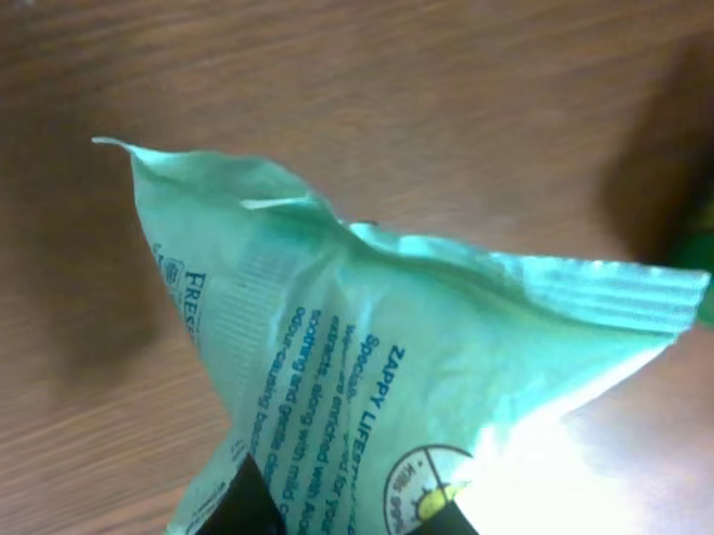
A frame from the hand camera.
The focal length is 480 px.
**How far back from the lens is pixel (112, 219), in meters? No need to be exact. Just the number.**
0.16

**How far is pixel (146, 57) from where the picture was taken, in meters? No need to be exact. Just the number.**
0.15

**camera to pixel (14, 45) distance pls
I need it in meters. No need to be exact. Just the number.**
0.14

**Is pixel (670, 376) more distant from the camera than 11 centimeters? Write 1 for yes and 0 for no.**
1

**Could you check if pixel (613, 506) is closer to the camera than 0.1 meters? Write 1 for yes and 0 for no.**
0

